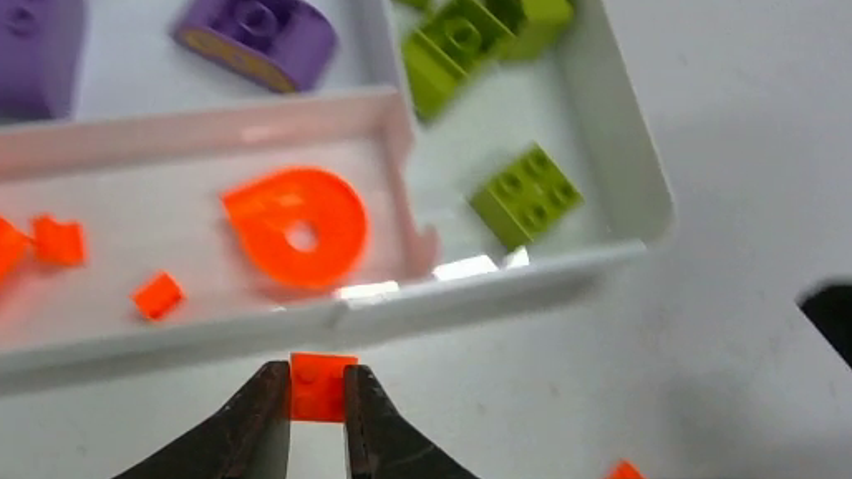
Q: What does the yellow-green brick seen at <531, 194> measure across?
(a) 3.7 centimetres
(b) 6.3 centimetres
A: (a) 3.7 centimetres
